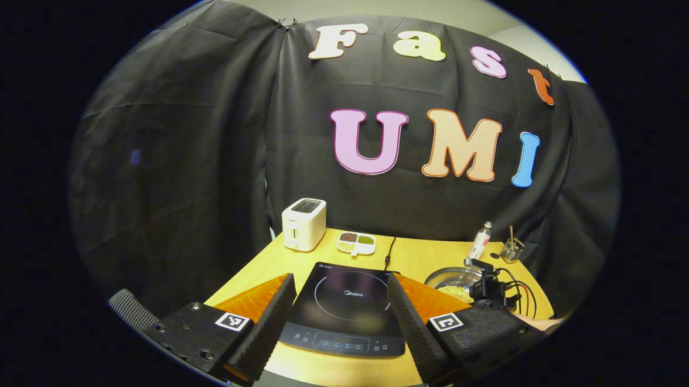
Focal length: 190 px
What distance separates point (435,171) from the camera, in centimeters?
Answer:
About 67.8 centimeters.
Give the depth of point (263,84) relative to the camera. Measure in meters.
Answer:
About 0.673 meters.
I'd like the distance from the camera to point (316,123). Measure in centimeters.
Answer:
About 73.7 centimeters.
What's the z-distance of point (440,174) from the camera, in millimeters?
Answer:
About 677 millimeters.
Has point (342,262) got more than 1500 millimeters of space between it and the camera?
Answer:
No.
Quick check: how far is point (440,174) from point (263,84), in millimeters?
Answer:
About 902 millimeters.
